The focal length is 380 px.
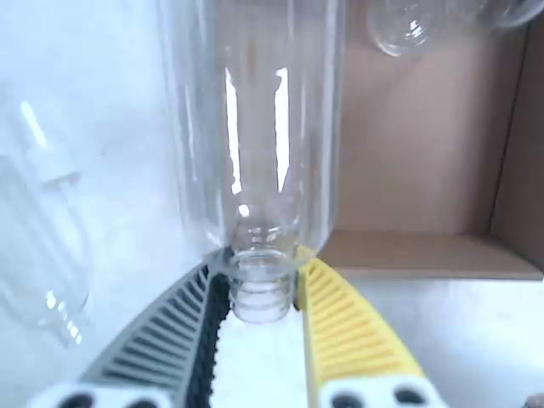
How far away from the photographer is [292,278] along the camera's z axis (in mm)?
122

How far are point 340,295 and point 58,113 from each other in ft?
0.645

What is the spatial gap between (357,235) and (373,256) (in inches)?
0.89

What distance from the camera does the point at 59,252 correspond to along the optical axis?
237 mm

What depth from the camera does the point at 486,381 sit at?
26.5cm

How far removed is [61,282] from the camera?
24.1 cm

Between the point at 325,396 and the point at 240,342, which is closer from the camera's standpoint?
the point at 325,396

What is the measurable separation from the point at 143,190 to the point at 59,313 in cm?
9.8

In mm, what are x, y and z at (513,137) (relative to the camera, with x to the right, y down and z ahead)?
(139, -39, 222)

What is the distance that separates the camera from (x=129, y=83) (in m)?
0.218

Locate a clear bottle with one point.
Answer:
(256, 127)

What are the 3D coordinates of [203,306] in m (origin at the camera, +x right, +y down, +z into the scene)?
(-0.019, 0.028, 0.106)

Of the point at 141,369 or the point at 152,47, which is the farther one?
the point at 152,47

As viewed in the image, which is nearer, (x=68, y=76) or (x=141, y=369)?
(x=141, y=369)

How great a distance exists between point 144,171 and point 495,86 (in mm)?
209

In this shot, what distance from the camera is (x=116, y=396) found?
7.4 centimetres

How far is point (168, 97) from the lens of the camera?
0.715 ft

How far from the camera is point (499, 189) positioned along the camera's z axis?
232mm
